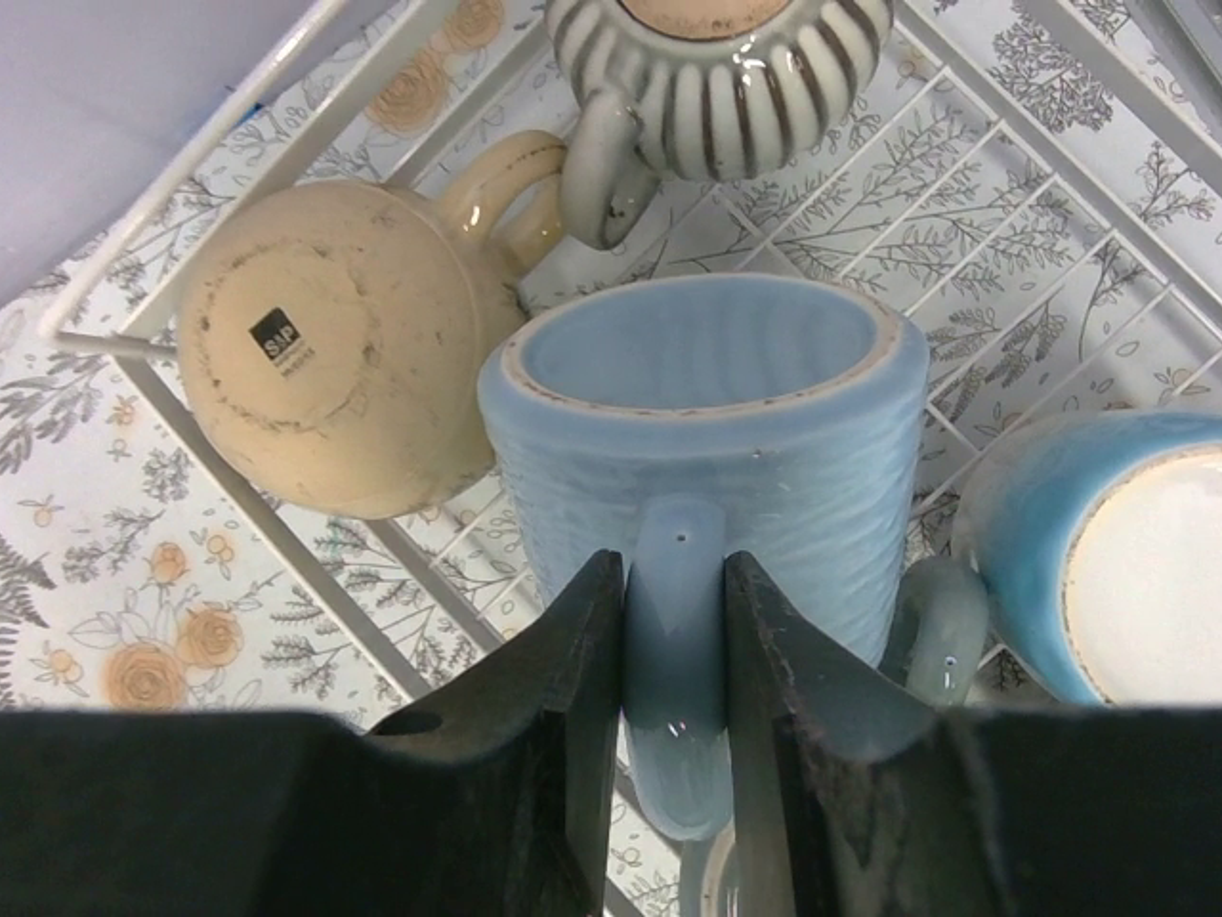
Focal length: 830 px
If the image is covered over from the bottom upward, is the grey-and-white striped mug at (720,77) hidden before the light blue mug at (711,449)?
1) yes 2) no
2)
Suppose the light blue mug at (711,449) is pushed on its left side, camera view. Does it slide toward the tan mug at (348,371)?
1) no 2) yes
1)
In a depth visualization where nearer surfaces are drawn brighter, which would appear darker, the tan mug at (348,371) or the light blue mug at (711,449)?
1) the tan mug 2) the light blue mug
1)
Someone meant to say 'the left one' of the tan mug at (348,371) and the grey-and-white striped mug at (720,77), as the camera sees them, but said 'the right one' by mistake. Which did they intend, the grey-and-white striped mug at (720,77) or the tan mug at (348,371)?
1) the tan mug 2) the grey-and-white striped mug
1)
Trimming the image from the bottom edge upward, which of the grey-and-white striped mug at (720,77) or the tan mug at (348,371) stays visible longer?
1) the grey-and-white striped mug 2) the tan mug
1)
